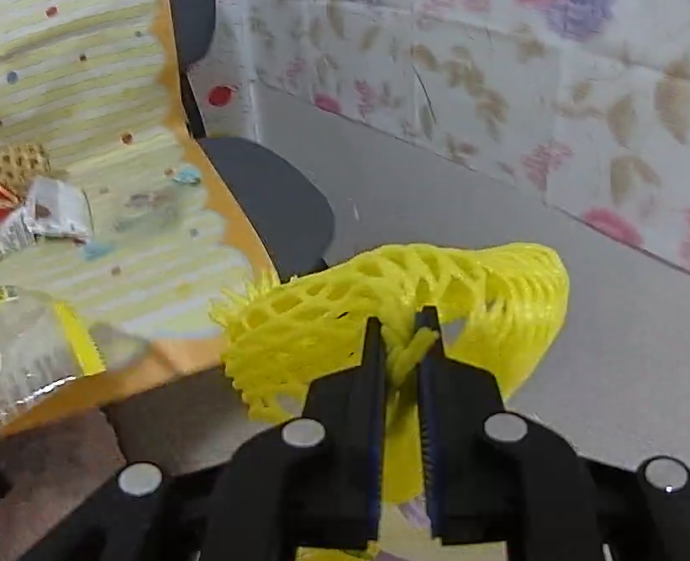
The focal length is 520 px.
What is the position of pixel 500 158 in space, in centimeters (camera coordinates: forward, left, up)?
(57.4, -18.1, 14.0)

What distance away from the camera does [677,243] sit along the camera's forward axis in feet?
1.425

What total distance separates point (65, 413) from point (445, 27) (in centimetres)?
55.1

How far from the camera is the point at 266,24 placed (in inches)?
33.18

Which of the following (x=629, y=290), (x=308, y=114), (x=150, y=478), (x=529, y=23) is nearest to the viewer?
(x=150, y=478)

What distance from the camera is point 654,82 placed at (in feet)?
1.247

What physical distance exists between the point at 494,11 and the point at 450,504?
1.771ft

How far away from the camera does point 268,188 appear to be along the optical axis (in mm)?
493

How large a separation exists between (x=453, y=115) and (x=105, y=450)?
59.6cm

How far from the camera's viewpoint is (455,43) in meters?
0.545

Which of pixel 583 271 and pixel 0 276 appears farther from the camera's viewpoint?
pixel 583 271

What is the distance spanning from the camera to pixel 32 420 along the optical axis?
0.330 meters

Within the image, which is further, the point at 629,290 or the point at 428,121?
the point at 428,121

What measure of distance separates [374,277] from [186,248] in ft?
1.105

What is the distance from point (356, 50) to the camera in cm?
68.8

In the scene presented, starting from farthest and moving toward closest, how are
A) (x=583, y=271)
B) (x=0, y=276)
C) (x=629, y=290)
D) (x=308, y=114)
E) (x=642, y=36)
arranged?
(x=308, y=114) → (x=583, y=271) → (x=629, y=290) → (x=0, y=276) → (x=642, y=36)

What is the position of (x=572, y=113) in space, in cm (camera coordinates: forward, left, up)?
(46.8, -23.0, 16.4)

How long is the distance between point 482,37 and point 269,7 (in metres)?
0.467

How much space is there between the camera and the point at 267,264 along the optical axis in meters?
0.410

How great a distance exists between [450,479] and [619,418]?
65.4 cm

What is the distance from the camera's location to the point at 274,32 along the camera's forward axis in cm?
83.4

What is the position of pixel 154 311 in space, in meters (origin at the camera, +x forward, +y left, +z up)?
(0.378, 0.145, -0.027)

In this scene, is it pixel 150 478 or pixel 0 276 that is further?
pixel 0 276
